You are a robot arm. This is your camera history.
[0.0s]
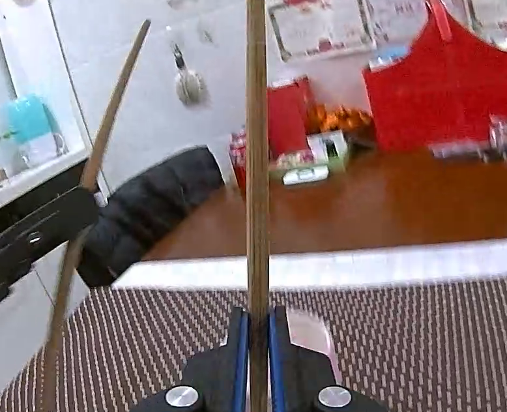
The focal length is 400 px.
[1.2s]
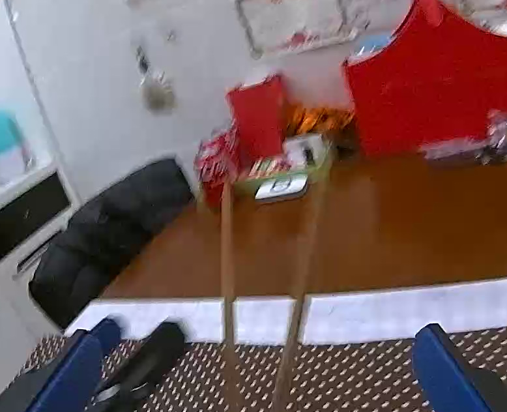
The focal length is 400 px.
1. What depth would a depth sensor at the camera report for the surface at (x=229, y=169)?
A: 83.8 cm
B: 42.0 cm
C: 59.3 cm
A
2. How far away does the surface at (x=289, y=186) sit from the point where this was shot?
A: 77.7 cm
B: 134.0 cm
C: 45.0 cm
A
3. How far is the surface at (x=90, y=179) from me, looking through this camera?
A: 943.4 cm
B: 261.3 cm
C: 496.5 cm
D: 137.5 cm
D
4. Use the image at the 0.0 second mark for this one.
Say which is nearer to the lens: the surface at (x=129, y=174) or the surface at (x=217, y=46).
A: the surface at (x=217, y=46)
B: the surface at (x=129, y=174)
A
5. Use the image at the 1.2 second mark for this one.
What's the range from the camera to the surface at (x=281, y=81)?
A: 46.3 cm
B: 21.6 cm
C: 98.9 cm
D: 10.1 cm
C
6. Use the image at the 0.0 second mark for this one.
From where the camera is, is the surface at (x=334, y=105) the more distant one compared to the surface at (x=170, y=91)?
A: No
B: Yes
A
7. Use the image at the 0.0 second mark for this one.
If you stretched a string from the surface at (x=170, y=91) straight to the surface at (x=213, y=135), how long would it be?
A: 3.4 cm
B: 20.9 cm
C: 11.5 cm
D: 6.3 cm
B
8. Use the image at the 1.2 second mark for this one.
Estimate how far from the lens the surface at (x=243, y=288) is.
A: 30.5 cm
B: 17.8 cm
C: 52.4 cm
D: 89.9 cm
C
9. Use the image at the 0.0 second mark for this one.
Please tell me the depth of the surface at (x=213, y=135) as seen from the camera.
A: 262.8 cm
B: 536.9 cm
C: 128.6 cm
C
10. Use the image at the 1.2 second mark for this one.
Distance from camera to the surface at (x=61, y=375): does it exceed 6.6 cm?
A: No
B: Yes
B
